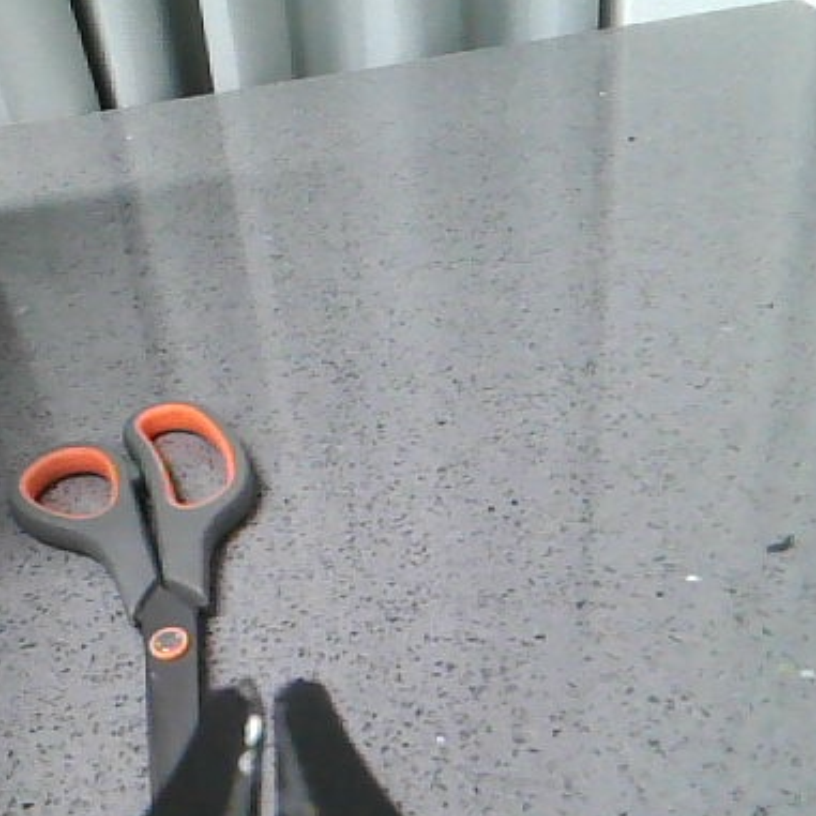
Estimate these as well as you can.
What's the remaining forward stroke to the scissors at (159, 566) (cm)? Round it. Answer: 18 cm
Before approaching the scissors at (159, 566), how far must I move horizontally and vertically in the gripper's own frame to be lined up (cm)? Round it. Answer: left by 3 cm, down by 6 cm
